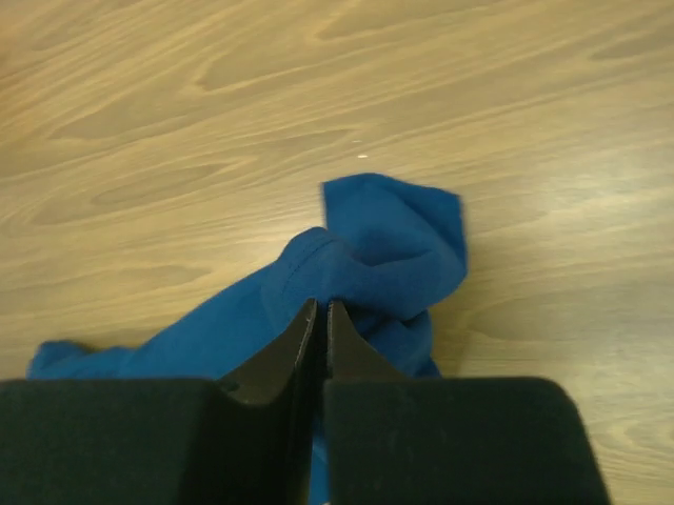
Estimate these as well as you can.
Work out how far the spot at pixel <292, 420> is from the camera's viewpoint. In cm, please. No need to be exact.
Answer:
7 centimeters
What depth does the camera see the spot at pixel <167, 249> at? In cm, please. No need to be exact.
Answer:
35 centimeters
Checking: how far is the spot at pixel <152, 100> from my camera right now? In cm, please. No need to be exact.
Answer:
35 centimeters
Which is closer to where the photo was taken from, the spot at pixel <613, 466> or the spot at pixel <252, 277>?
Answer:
the spot at pixel <613, 466>
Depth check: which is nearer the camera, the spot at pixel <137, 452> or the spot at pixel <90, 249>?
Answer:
the spot at pixel <137, 452>
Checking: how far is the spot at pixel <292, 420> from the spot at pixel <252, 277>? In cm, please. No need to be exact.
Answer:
25 centimeters
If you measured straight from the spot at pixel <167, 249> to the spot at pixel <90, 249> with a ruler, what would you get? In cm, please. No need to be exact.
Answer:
10 centimeters
